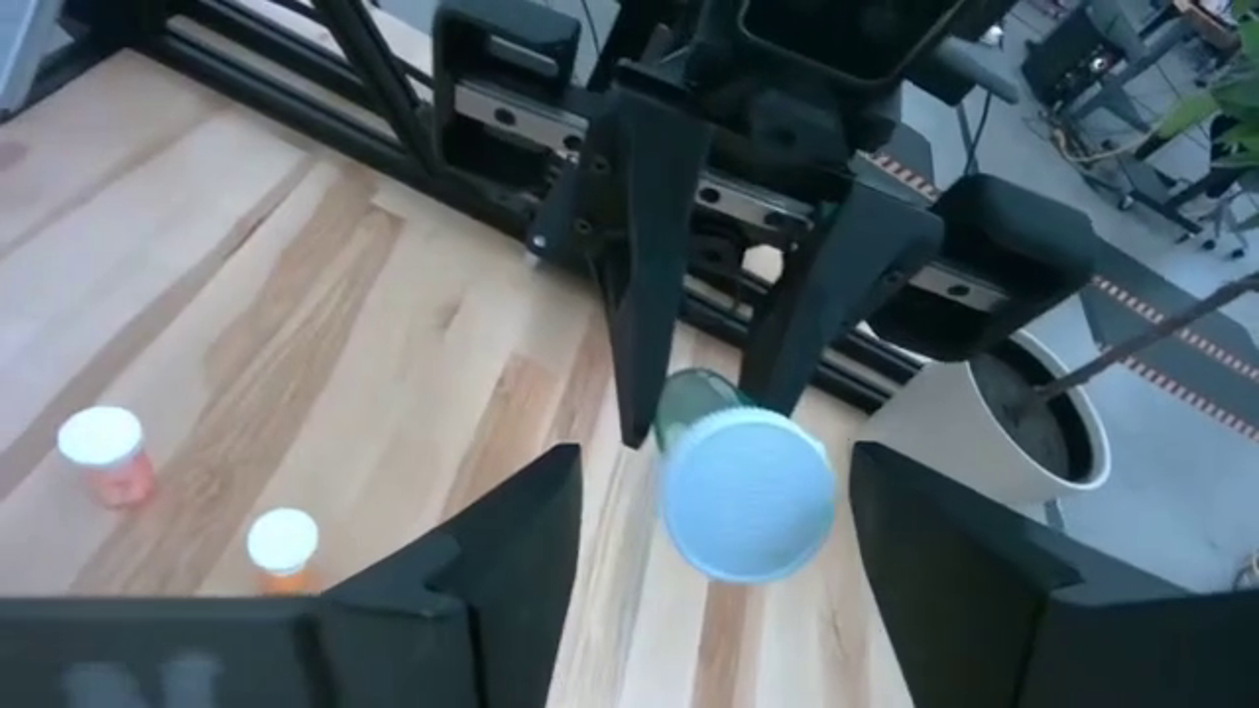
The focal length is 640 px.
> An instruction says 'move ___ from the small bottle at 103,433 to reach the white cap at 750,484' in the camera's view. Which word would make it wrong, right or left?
Left
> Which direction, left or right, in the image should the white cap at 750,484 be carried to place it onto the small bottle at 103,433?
Left
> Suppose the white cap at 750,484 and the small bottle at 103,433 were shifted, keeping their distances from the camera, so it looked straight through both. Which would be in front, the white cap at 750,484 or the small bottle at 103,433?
The white cap
